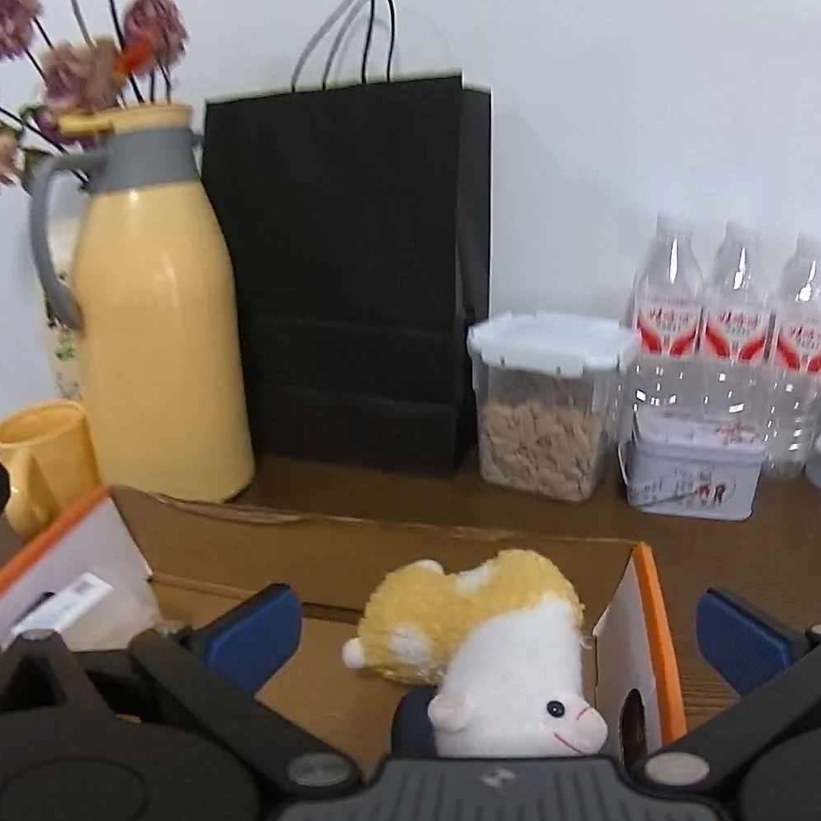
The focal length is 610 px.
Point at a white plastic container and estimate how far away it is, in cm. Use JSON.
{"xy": [547, 374], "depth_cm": 44.4}
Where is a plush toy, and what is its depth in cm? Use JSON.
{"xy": [492, 633], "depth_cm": 23.2}
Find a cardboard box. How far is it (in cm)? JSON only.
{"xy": [206, 559], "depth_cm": 34.0}
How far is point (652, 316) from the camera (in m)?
0.497
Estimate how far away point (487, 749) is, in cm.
19.0
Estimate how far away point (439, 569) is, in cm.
28.8
